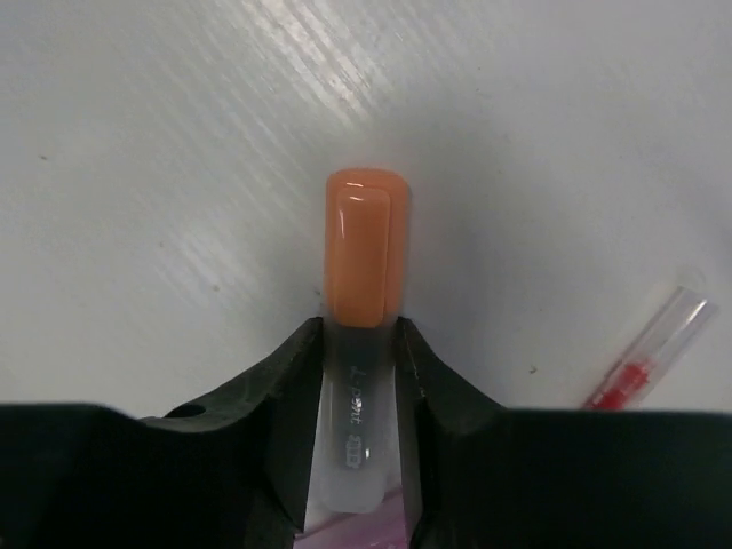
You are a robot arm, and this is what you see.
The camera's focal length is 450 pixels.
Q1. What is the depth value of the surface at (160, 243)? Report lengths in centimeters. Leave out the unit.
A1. 14.2

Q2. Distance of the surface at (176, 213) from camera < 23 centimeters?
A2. yep

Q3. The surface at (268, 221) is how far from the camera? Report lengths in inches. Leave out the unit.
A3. 5.5

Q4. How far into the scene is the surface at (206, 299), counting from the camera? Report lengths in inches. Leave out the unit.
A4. 5.8

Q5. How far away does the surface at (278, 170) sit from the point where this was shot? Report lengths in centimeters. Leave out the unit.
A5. 13.6

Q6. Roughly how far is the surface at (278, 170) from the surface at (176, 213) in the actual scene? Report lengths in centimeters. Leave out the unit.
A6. 3.5

